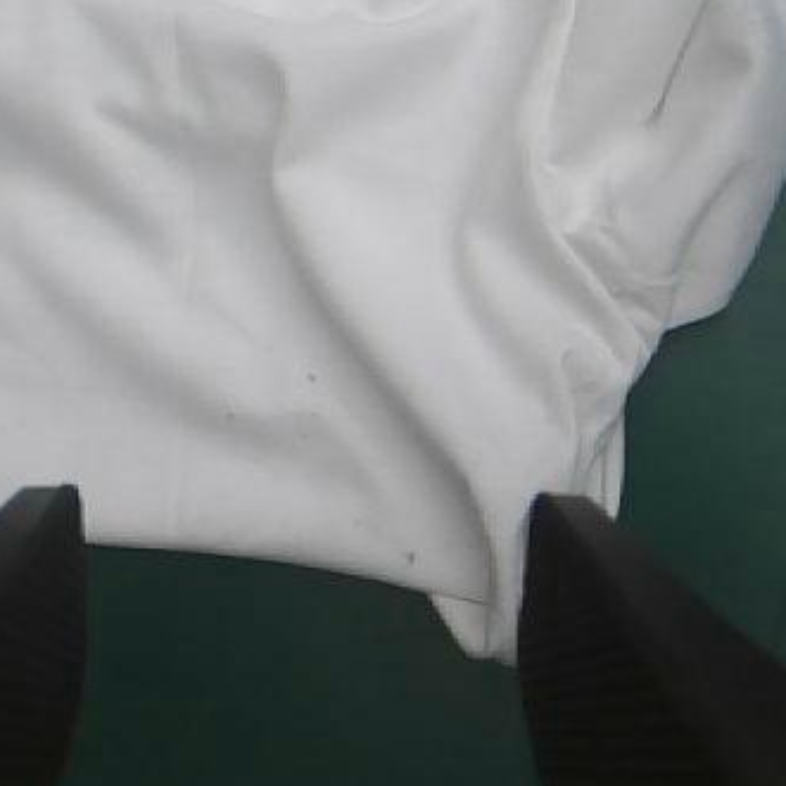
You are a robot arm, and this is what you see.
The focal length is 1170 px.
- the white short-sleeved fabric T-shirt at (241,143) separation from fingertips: 23 cm
